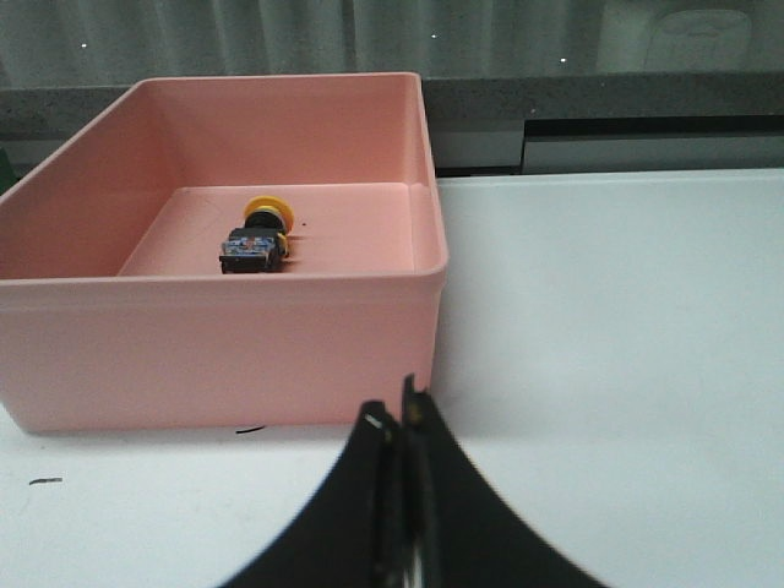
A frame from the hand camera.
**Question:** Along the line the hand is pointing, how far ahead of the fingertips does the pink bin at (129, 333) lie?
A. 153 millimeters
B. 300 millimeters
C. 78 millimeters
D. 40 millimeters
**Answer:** A

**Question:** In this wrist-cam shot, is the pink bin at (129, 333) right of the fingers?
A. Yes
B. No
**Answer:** B

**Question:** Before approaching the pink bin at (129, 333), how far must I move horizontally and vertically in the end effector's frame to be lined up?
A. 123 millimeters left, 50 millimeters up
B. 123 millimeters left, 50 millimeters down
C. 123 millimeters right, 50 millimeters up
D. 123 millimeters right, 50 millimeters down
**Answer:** B

